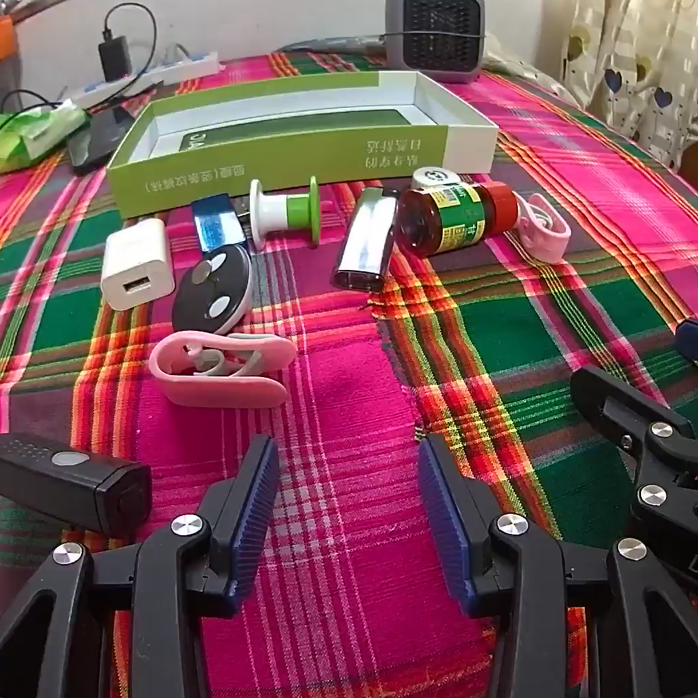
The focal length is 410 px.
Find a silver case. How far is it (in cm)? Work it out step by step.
Location: (366, 238)
Edge pixels: (347, 233), (391, 247)
Size in the image = sqrt((391 - 347)^2 + (247 - 233)^2) = 46 px
Physical size ≈ 2.1 cm
Depth = focal length * physical size / size in the image = 410 * 2.1 / 46 = 18.7 cm
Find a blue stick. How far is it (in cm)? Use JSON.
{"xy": [215, 221], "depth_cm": 18.3}
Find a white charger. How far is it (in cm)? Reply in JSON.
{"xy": [137, 262], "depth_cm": 15.7}
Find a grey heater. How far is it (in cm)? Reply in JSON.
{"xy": [432, 29], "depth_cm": 35.1}
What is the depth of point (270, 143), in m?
0.20
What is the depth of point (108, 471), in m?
0.10
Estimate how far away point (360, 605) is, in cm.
9.4
